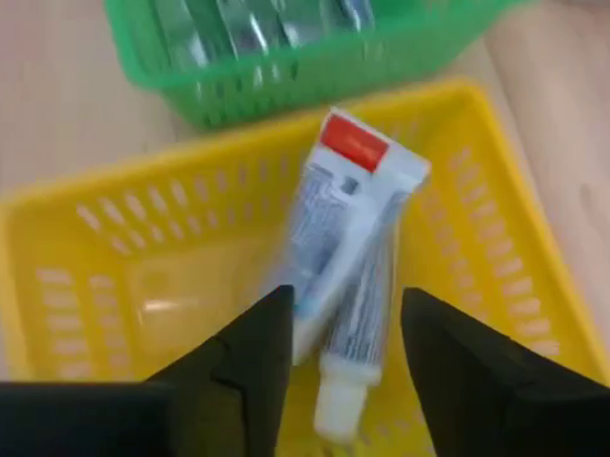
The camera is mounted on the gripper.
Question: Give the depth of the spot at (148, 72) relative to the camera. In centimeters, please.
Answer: Roughly 13.0 centimeters

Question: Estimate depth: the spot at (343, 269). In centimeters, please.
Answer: Roughly 14.1 centimeters

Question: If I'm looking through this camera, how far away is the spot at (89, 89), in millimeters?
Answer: Roughly 184 millimeters

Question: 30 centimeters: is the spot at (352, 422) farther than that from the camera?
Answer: No

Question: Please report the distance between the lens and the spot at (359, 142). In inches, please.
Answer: Roughly 5.0 inches

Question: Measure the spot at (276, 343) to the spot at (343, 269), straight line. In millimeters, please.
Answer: Roughly 66 millimeters

